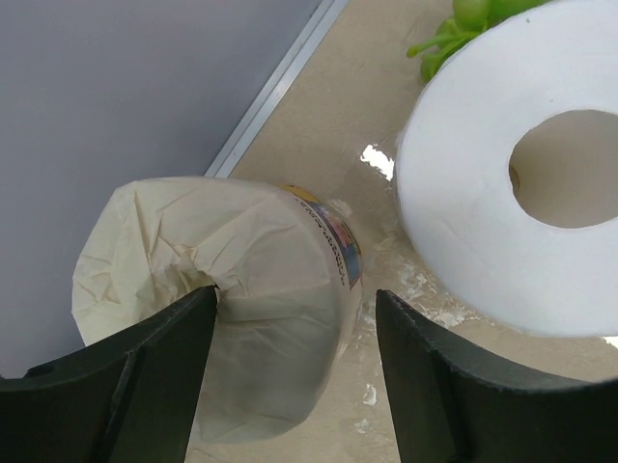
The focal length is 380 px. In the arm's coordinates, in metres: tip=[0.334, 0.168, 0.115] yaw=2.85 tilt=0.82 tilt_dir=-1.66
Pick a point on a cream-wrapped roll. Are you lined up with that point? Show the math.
Cream-wrapped roll: at (170, 236)
Going straight down, the gripper lands at: (294, 296)
Offset right in the picture ≈ -0.044 m
Offset up in the picture ≈ 0.024 m
Picture right, in the arm's axes = (cos(yaw), sin(yaw)) = (cos(2.85), sin(2.85)) = (-0.958, 0.287)
Picture up, in the arm's axes = (-sin(yaw), cos(yaw)) = (-0.287, -0.958)
Move = offset right * picture right + offset up * picture up = -0.044 * (-0.958, 0.287) + 0.024 * (-0.287, -0.958) = (0.035, -0.036) m
New position = tip + move = (0.334, 0.168) + (0.035, -0.036) = (0.369, 0.132) m
Distance to move = sqrt(0.035^2 + (-0.036)^2) = 0.050 m
Lined up (within 0.02 m)? 0.050 >= 0.02, so no
